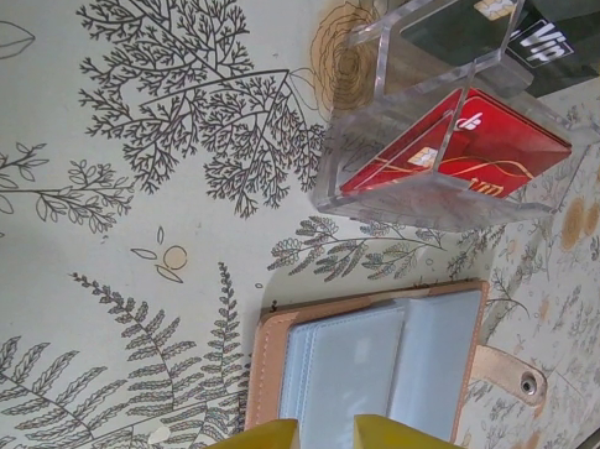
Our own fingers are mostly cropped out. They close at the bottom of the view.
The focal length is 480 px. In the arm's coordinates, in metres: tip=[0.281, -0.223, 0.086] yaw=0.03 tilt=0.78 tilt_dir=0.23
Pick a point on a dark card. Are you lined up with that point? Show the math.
Dark card: at (549, 41)
Spot straight below the gripper: (157, 329)
Error right in the image ≈ 0.129 m
Error up in the image ≈ 0.082 m
Image right, in the arm's axes = (cos(yaw), sin(yaw)) = (cos(0.03), sin(0.03)) = (1.000, 0.030)
Image up, in the arm's axes = (-sin(yaw), cos(yaw)) = (-0.030, 1.000)
Move = error right × image right + error up × image up = 0.129 × (1.000, 0.030) + 0.082 × (-0.030, 1.000) = (0.127, 0.086) m
New position = tip + move = (0.281, -0.223) + (0.127, 0.086) = (0.408, -0.137) m
Distance to move = √(0.127² + 0.086²) = 0.153 m
Lined up (within 0.02 m)? 0.153 ≥ 0.02, so no
